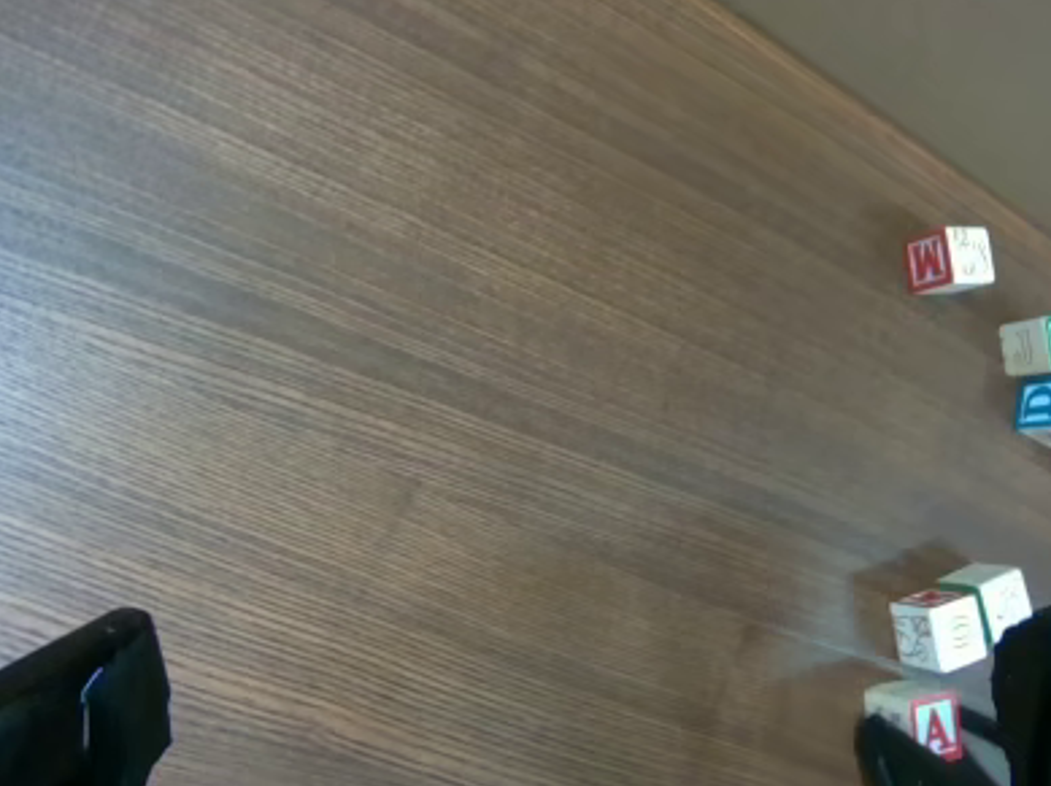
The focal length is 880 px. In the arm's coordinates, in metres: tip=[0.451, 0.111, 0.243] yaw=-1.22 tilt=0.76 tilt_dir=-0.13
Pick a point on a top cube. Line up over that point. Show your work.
Top cube: at (952, 266)
Going straight down, the gripper lands at: (310, 559)
Gap right in the picture: about 0.304 m
Gap up in the picture: about 0.146 m
Picture right, in the arm's axes = (cos(yaw), sin(yaw)) = (cos(-1.22), sin(-1.22)) = (0.344, -0.939)
Picture up, in the arm's axes = (-sin(yaw), cos(yaw)) = (0.939, 0.344)
Move = gap right * picture right + gap up * picture up = 0.304 * (0.344, -0.939) + 0.146 * (0.939, 0.344) = (0.242, -0.235) m
Target = tip + move = (0.451, 0.111) + (0.242, -0.235) = (0.693, -0.124) m
Length of the move = sqrt(0.242^2 + (-0.235)^2) = 0.337 m
Lined up before moving (within 0.02 m)? 0.337 >= 0.02, so no
